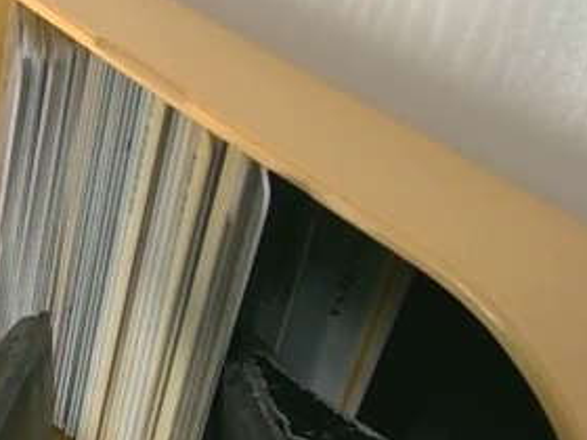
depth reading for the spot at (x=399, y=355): 14.5 centimeters.
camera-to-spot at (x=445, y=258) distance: 10.5 centimeters.
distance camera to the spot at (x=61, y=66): 17.9 centimeters.
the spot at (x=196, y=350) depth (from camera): 15.5 centimeters.
